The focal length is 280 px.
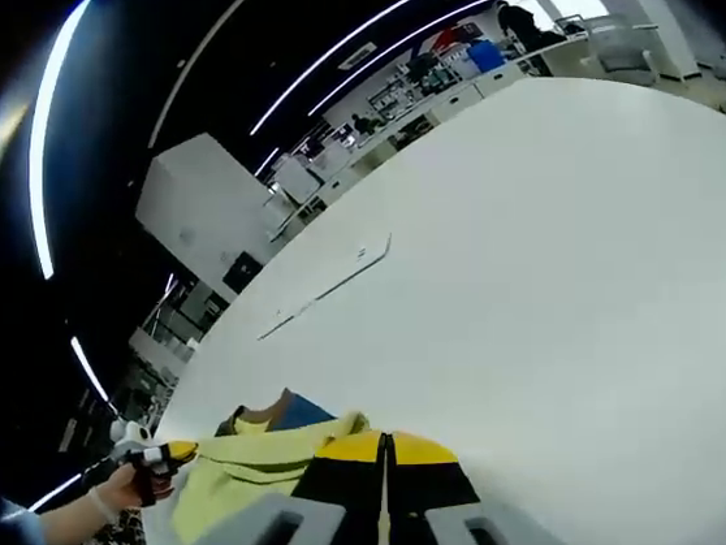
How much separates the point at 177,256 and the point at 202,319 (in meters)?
2.313

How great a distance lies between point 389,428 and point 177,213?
3.184 meters

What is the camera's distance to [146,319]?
4.377 meters

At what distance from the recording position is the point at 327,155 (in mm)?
2103

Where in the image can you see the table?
(562,269)

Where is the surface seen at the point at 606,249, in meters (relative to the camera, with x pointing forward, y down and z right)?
(0.105, -0.017, 0.130)

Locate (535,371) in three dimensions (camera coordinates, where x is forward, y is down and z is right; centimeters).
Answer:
(9.8, 4.2, 7.6)

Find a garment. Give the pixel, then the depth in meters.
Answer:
[255, 476], 0.163 meters

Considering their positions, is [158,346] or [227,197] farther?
[158,346]

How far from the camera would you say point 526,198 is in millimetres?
189

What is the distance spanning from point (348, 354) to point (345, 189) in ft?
6.853

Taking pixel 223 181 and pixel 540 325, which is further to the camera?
pixel 223 181

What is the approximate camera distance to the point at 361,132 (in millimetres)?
5138

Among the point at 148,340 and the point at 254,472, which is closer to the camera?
the point at 254,472

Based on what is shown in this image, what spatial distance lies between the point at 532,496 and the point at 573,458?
2.0 centimetres

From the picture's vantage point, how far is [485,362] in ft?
0.400

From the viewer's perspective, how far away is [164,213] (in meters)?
2.463

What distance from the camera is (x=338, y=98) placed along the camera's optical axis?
522.1 cm

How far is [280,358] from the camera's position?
32.1cm
